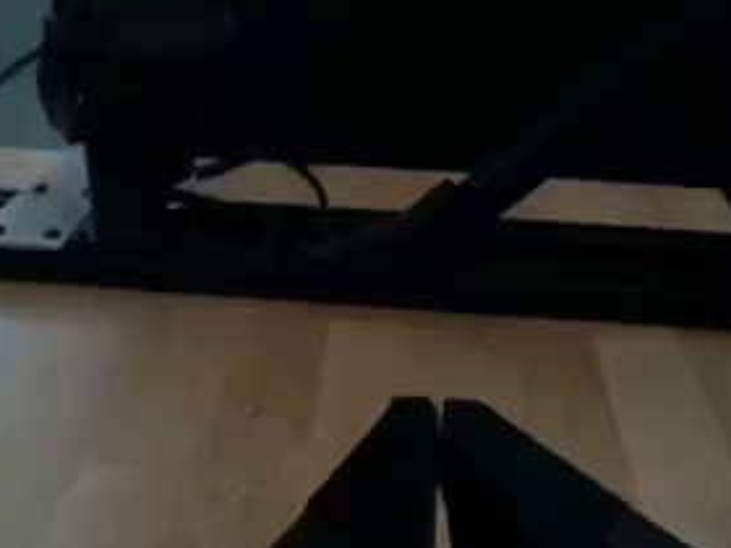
Q: The point at (x=225, y=178) or the point at (x=74, y=528), farther from camera?
A: The point at (x=225, y=178).
Q: Is it the case that the point at (x=184, y=471) lies farther from the camera than the point at (x=11, y=14)? Write 1 for yes and 0 for no.
A: 0
Q: Camera distance of the point at (x=189, y=157) (centimetres)?
A: 44.8 centimetres.
Q: Distance of the point at (x=298, y=510) from the lens (centimetres)?
A: 31.3 centimetres.
Q: Distance, the point at (x=74, y=528) to the point at (x=298, y=510) (centimetres)?
A: 8.1 centimetres.
Q: What distance separates the point at (x=257, y=541) from the camera (centimetres)?
A: 29.8 centimetres.
Q: distance the point at (x=225, y=178) and the point at (x=11, y=14)
(in centimetres)
A: 325.4 centimetres.
